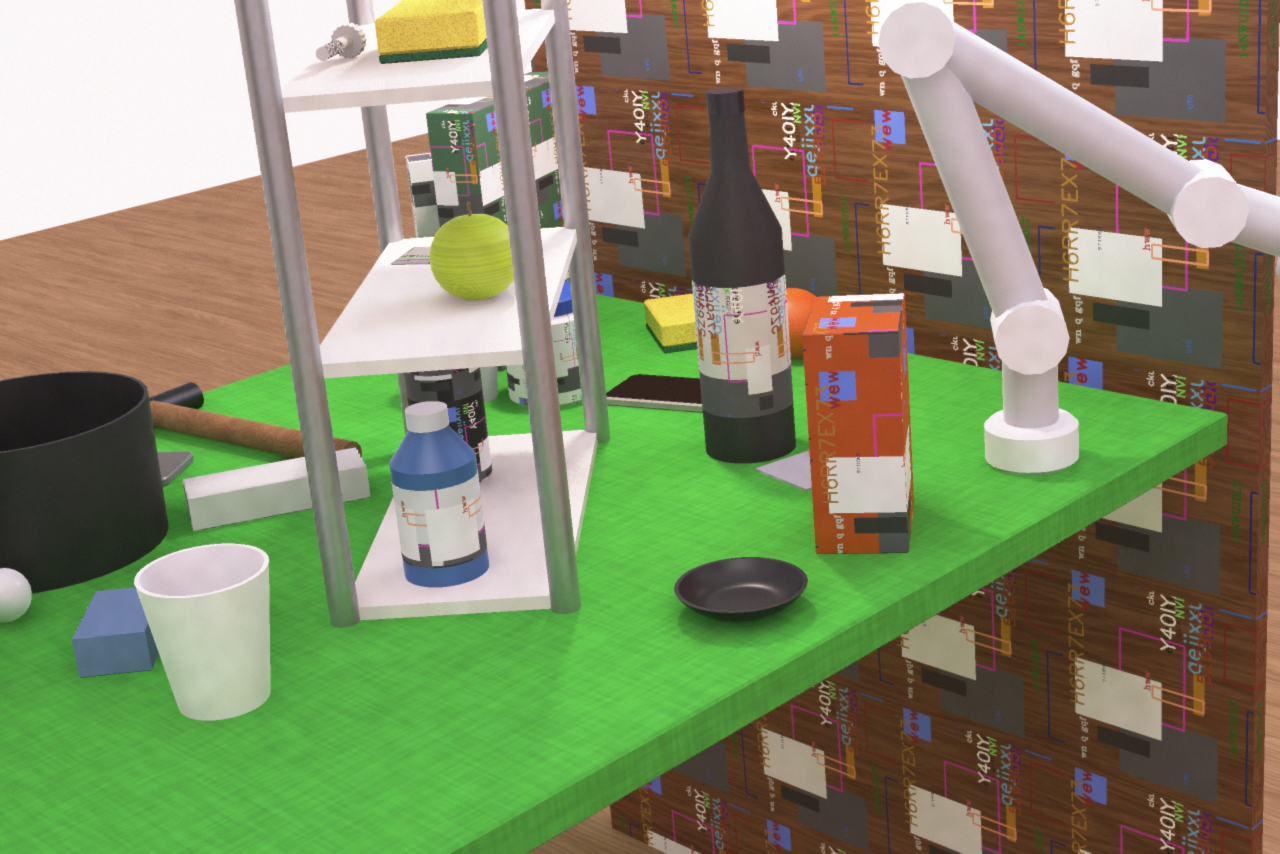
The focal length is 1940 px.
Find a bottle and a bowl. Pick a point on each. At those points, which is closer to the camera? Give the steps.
Bottle: pixel (740, 300), depth: about 154.9 cm
Bowl: pixel (741, 588), depth: about 135.3 cm
Compare the depths: 135.3 < 154.9
Closer: bowl
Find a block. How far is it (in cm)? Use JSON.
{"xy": [266, 490], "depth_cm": 156.8}
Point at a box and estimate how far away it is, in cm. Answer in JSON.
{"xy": [114, 635], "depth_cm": 131.1}
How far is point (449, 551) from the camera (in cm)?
137.8
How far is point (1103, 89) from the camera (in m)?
1.643
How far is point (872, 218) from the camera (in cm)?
186.7
